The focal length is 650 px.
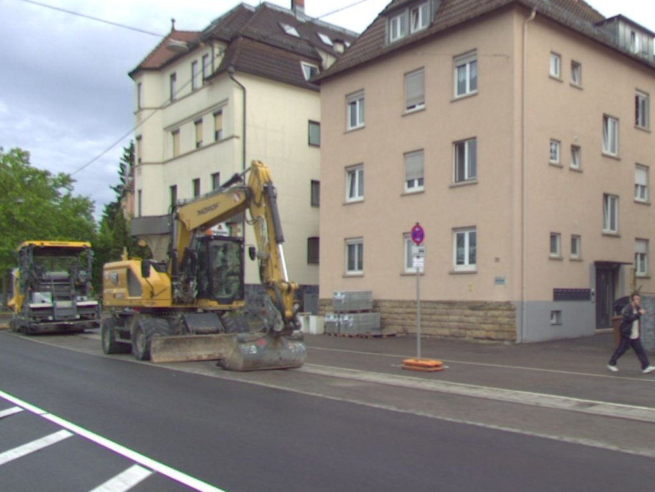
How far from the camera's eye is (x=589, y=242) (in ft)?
69.6

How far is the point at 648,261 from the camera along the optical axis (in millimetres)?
23605

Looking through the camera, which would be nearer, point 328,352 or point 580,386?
point 580,386

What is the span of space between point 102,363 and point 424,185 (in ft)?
36.9

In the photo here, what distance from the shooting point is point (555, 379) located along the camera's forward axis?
12.2m

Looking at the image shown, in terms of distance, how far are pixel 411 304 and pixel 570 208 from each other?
246 inches

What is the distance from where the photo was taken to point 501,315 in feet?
62.2

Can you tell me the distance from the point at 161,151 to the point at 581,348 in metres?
29.5

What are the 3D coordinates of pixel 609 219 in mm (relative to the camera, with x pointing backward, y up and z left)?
(-22134, 952, -10026)

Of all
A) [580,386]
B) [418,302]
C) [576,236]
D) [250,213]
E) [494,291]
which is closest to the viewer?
[580,386]

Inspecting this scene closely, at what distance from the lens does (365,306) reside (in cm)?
2336

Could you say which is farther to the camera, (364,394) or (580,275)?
(580,275)

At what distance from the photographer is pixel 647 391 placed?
33.6ft

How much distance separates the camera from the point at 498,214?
1943 cm

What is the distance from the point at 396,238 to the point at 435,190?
2505mm

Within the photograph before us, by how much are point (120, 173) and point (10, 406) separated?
254 ft

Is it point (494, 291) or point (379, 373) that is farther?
point (494, 291)

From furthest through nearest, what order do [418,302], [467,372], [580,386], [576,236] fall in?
[418,302] → [576,236] → [467,372] → [580,386]

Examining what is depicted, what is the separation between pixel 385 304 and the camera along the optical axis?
929 inches

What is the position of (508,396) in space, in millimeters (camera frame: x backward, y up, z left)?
(-10484, -2436, -3026)

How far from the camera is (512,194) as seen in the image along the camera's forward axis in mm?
19024

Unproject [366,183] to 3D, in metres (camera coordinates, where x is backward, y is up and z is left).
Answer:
(-24.87, 2.29, -1.55)

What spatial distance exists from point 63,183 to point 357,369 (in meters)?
51.9
